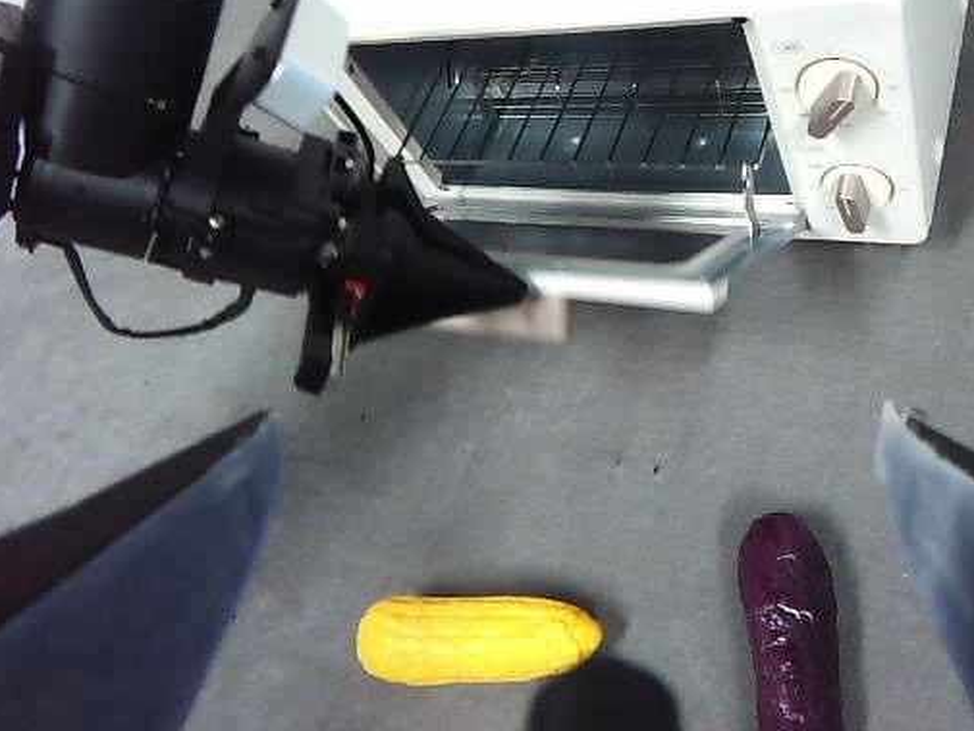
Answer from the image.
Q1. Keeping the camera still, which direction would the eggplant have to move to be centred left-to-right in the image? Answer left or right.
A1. Left.

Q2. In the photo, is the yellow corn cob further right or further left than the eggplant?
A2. Left.

